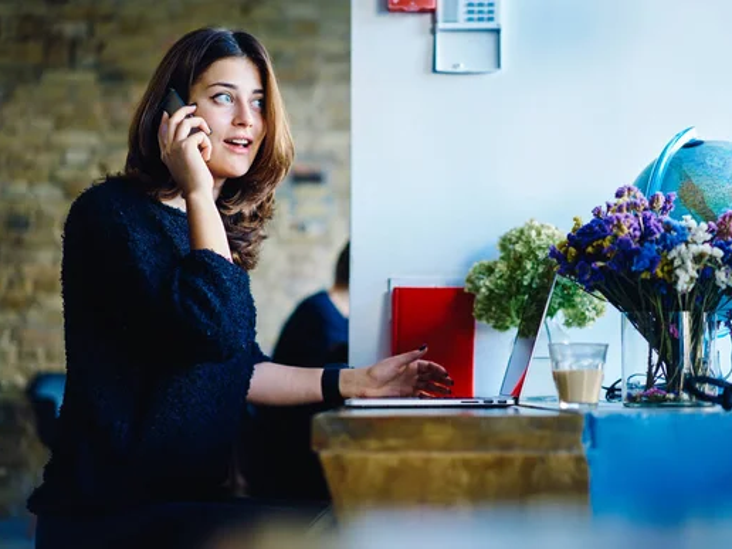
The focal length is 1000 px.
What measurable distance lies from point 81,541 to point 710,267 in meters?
1.00

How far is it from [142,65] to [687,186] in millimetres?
4709

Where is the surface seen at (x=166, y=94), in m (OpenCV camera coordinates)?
(-0.38, -0.34, 1.90)

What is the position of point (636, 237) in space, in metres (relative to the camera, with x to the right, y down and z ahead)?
(0.38, -0.05, 1.41)

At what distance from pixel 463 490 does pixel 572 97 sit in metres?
1.36

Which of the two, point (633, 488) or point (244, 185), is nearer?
point (633, 488)

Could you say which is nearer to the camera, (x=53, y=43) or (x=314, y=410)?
(x=314, y=410)

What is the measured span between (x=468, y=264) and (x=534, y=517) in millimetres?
1202

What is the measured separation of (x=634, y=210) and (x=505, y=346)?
791 millimetres

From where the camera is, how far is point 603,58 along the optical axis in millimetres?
2210

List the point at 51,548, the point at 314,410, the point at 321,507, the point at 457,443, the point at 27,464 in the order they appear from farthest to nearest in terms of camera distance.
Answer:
the point at 27,464
the point at 314,410
the point at 321,507
the point at 51,548
the point at 457,443

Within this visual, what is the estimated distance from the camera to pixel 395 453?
1.06m

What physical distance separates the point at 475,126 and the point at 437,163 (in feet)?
0.38

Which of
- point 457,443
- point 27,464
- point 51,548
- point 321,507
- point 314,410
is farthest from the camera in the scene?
point 27,464

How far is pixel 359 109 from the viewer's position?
2.22m

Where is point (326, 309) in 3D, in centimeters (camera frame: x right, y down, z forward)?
(-15, 13, 375)

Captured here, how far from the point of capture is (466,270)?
2206 millimetres

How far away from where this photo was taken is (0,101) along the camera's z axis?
598cm

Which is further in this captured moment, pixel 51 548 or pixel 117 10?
pixel 117 10

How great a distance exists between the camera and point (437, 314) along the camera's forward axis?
219 centimetres

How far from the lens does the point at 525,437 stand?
3.48 feet

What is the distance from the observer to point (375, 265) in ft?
7.27

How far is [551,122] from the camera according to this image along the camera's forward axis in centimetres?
221
